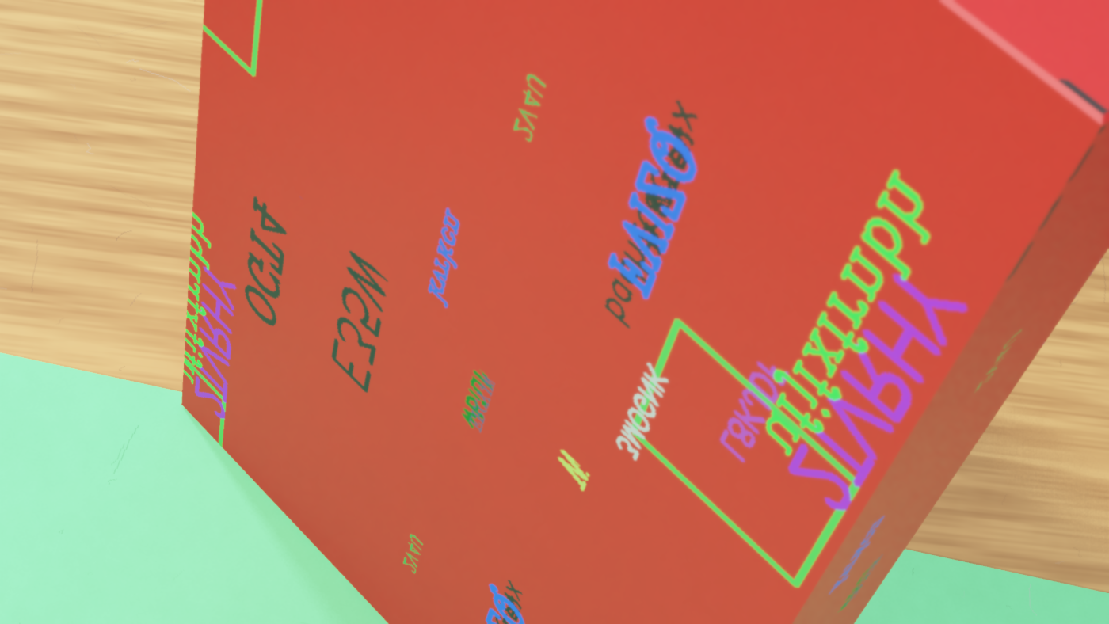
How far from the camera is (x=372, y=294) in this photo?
0.405 metres

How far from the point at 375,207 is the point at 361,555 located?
0.127 m

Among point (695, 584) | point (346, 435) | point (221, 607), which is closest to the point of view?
point (695, 584)

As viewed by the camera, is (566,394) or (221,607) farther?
(221,607)

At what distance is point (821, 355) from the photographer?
0.304 m

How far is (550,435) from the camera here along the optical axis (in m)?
0.379

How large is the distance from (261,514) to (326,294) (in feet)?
0.342

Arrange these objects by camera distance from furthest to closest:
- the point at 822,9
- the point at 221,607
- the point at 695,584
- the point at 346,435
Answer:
the point at 221,607, the point at 346,435, the point at 695,584, the point at 822,9

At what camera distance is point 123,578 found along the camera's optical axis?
0.481 meters

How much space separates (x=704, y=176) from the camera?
0.996 ft

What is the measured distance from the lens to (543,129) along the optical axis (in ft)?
1.081

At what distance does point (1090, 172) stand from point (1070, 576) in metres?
0.313

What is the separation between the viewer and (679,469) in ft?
1.152

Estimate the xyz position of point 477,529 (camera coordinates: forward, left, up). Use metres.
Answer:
(0.424, 0.018, -0.051)

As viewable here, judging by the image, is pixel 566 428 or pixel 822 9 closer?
pixel 822 9

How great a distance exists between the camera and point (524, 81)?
32.7 cm

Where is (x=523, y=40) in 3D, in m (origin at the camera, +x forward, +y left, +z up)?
(0.321, 0.006, 0.048)

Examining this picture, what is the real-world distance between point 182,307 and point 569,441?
20.3 cm

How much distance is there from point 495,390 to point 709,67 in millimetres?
118

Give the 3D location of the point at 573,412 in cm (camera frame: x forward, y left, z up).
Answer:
(36.9, -0.4, -2.1)

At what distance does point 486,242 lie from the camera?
0.361 meters

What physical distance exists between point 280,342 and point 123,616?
89mm

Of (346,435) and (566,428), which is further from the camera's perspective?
(346,435)
